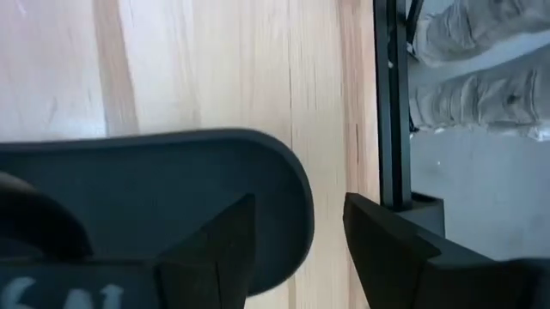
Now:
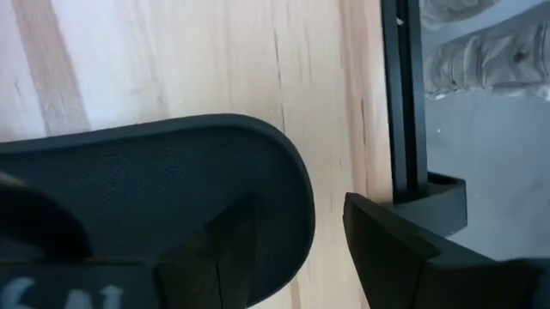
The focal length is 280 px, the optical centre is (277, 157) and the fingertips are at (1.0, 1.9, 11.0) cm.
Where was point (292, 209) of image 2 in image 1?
[295, 211]
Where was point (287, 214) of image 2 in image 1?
[291, 215]
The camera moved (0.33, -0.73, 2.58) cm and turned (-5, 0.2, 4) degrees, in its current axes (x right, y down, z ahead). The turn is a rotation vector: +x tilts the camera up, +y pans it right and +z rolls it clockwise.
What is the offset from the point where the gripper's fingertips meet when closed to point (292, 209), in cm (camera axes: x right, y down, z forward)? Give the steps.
Same point in image 1: (295, 211)
Lens distortion: small
With the camera's turn undone = (295, 211) rotated by (5, -0.2, -4) degrees = (297, 185)
Disparity in y = 185 - 209 = -24 px
Pixels from centre = 185 - 157 = 28 px
Depth = (focal length × move down - pixels from centre × move ahead) / disparity = (280 × (-0.73) - 28 × 2.58) / (-24) = (-204.4 - 72.24) / (-24) = -276.64 / (-24) = 11.5 cm
Right of the camera = (x - centre x) × depth / focal length = (292 - 277) × 11.5 / 280 = 0.6 cm
Down from the camera = (y - centre y) × depth / focal length = (209 - 157) × 11.5 / 280 = 2.1 cm
Offset = (right, down, depth) - fingertips = (0.6, 2.1, 11.5) - (1.0, 1.9, 11.0) = (-0.4, 0.2, 0.5) cm
Would the fingertips close on that exact spot? yes
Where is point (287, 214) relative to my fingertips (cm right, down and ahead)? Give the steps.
Same point in image 1: (291, 215)
Lens distortion: small
With the camera's turn undone = (291, 215) rotated by (5, -0.2, -4) degrees = (293, 189)
Disparity in y = 189 - 214 = -25 px
Pixels from centre = 189 - 157 = 32 px
Depth = (focal length × move down - pixels from centre × move ahead) / disparity = (280 × (-0.73) - 32 × 2.58) / (-25) = (-204.4 - 82.56) / (-25) = -286.96 / (-25) = 11.5 cm
Right of the camera = (x - centre x) × depth / focal length = (287 - 277) × 11.5 / 280 = 0.4 cm
Down from the camera = (y - centre y) × depth / focal length = (214 - 157) × 11.5 / 280 = 2.3 cm
Offset = (right, down, depth) - fingertips = (0.4, 2.3, 11.5) - (1.0, 1.9, 11.0) = (-0.6, 0.4, 0.5) cm
Would the fingertips close on that exact spot? yes
